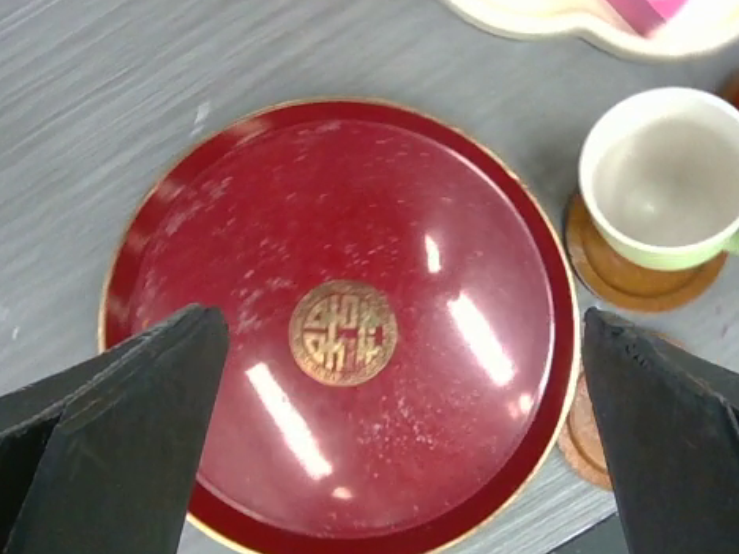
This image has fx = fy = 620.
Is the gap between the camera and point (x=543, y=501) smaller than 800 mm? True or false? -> True
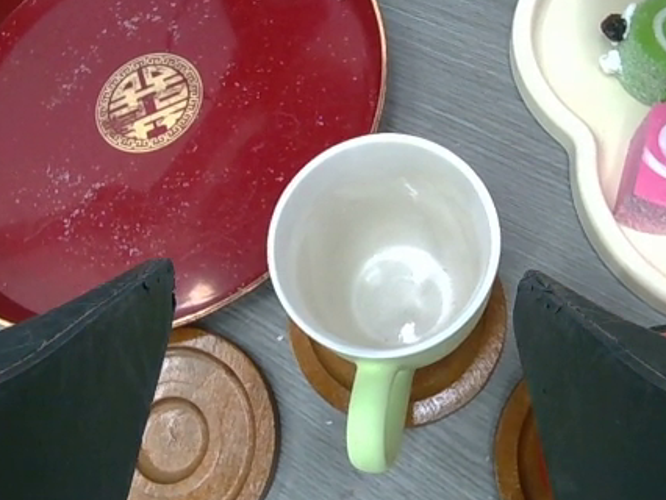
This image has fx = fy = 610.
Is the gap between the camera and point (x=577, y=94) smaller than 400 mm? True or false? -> True
